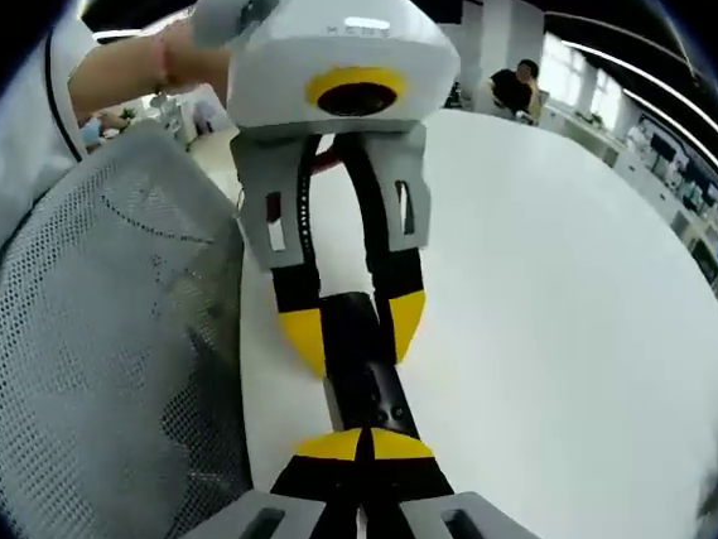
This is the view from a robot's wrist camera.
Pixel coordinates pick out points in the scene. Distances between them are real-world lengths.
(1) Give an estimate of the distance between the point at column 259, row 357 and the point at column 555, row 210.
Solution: About 40.9 cm
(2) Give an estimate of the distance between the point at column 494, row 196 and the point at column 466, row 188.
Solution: About 3.9 cm
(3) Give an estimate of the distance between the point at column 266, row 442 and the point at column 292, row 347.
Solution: About 6.5 cm
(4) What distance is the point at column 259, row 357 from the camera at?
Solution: About 16.3 cm
